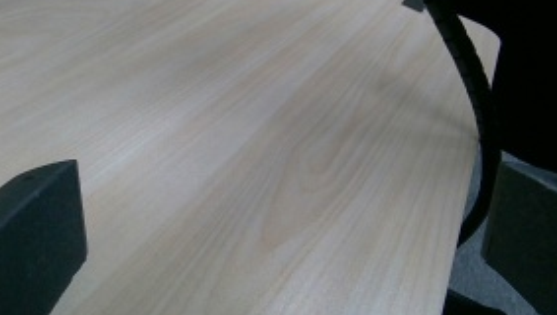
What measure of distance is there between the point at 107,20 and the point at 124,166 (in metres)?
0.125

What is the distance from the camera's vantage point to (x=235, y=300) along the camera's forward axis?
5.84 inches

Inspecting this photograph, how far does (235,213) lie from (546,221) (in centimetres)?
11.6

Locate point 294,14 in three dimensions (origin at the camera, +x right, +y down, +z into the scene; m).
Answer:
(0.012, -0.111, 0.331)

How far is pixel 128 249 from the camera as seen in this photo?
15.0 cm

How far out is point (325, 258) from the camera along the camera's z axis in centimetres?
17.2

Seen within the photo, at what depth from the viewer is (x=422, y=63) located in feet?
1.063

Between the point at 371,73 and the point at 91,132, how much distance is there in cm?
18.6

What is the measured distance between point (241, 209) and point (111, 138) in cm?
6.7

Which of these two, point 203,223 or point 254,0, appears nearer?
point 203,223

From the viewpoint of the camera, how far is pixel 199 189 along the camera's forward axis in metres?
0.179

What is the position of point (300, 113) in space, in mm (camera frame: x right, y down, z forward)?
(12, -25, 239)

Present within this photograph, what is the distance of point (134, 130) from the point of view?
0.194 metres

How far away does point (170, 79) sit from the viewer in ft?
0.751

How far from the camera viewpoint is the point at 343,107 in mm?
254

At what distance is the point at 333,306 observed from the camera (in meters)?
0.158

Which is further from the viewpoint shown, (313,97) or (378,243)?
(313,97)

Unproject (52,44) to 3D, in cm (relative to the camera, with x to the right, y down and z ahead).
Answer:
(-12.4, -6.2, 22.4)

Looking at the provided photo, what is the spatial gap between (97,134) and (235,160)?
6.3 centimetres

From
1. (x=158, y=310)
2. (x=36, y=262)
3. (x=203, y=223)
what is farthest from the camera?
(x=203, y=223)

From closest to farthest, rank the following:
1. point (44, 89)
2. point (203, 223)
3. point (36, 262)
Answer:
point (36, 262)
point (203, 223)
point (44, 89)

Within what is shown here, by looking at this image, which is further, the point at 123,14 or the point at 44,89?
the point at 123,14
